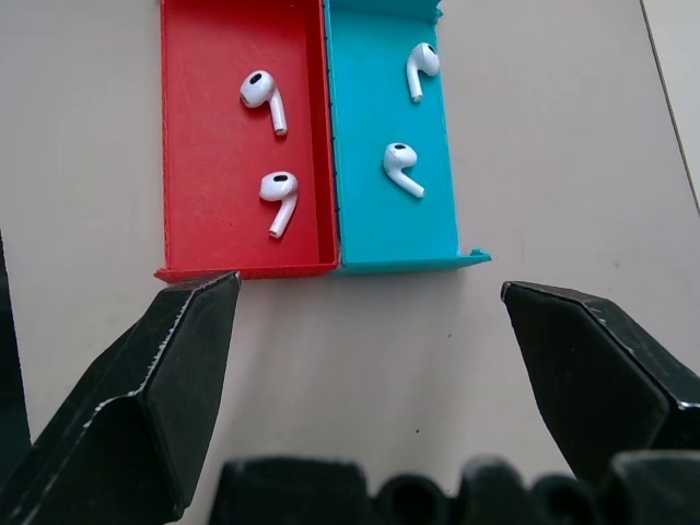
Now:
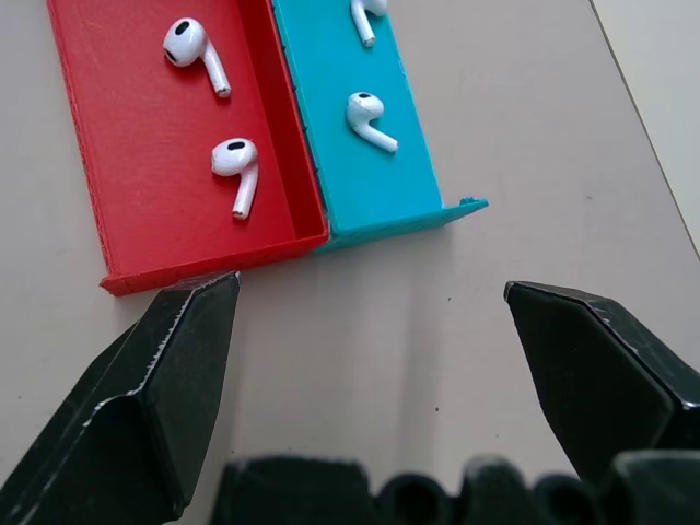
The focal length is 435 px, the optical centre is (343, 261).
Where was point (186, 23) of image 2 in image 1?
[259, 75]
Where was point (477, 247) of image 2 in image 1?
[486, 295]
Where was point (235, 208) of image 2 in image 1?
[272, 228]
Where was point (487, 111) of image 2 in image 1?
[523, 170]
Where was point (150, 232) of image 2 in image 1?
[202, 238]
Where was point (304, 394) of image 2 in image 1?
[300, 392]
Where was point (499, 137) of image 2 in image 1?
[531, 196]
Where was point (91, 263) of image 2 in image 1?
[154, 254]
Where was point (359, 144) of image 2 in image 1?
[390, 188]
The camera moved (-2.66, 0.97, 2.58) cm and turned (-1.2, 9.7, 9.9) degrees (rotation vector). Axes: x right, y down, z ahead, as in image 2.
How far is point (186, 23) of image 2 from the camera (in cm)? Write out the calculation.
Match in image 1: (259, 75)
Lens distortion: small
With the camera's turn undone = (259, 75) rotated by (1.2, -9.7, -9.9) degrees = (144, 78)
Shift in y = 78 − 23 = 55 px
Pixels from centre = 78 − 261 = -183 px
Depth = (focal length × move down − pixels from centre × move ahead) ÷ shift = (435 × 0.97 − (-183) × 2.58) ÷ 55 = (421.95 − (-472.14)) ÷ 55 = 894.09 ÷ 55 = 16.3 cm
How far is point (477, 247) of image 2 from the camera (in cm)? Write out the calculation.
Match in image 1: (486, 295)
Lens distortion: small
With the camera's turn undone = (486, 295) rotated by (1.2, -9.7, -9.9) degrees = (411, 267)
Shift in x = 411 − 477 = -66 px
Pixels from centre = 411 − 343 = 68 px
Depth = (focal length × move right − pixels from centre × move ahead) ÷ shift = (435 × (-2.66) − 68 × 2.58) ÷ (-66) = (-1157.1 − 175.44) ÷ (-66) = -1332.54 ÷ (-66) = 20.2 cm
